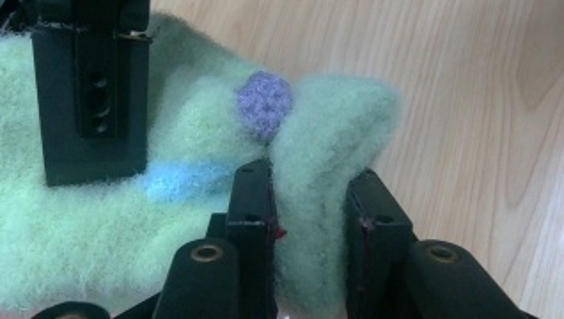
Q1. How far is the spot at (412, 94) to the spot at (559, 286) in cm?
A1. 13.0 cm

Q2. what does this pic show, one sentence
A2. A black gripper with its jaws around part of a fluffy pale green fabric item with purple and blue patches, on a wood-grain surface.

Q3. How far does the spot at (531, 213) sit from the point @ (110, 199) in cm?
A3. 19.9 cm

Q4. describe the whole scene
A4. Black gripper jaws have a fold of fuzzy pale green fabric between them, over a light wood-grain surface. More of the green fabric spreads across the left side, with a light blue patch and a round purple spot near the fold. Another black mechanical part with a few holes in it sits at the upper left.

Q5. depth of the spot at (515, 75)
In cm, please.
A5. 23.1 cm

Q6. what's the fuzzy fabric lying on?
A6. a light wood-grain surface

Q7. the depth at the point @ (110, 199) in cm?
A7. 9.4 cm

